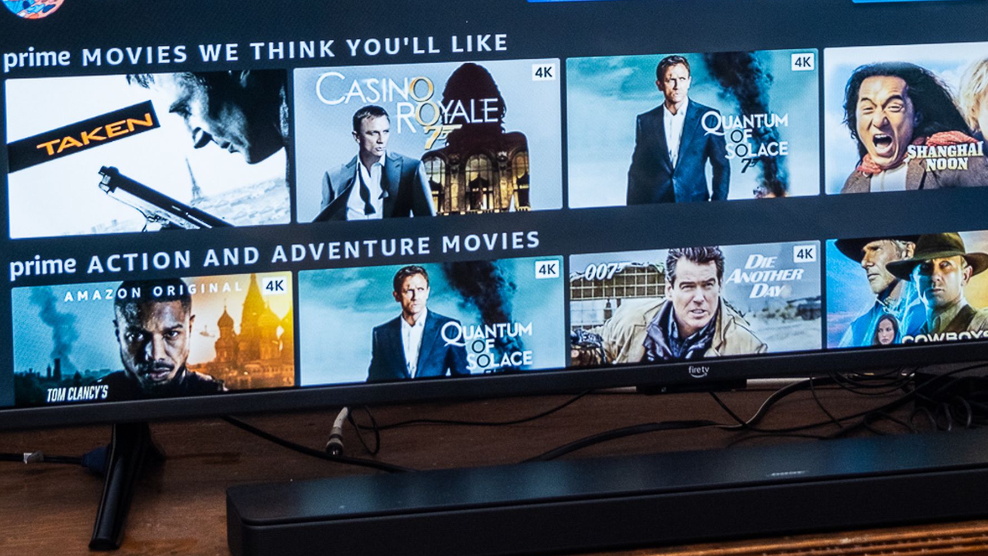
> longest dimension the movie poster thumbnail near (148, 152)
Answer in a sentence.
At full length, the movie poster thumbnail near (148, 152) measures close to 0.20 m.
